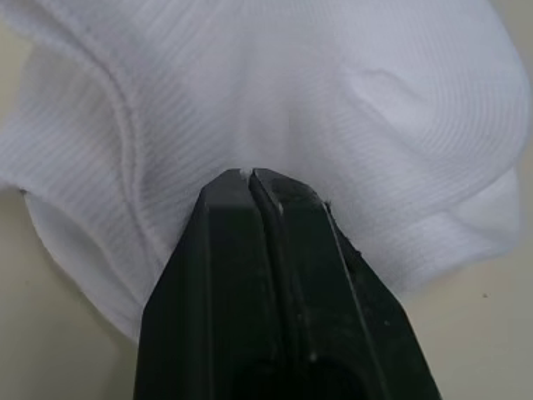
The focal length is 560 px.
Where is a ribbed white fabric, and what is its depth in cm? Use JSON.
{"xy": [219, 18], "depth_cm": 10.5}
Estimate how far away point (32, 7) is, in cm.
8.6
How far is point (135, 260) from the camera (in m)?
0.087
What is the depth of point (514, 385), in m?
0.091
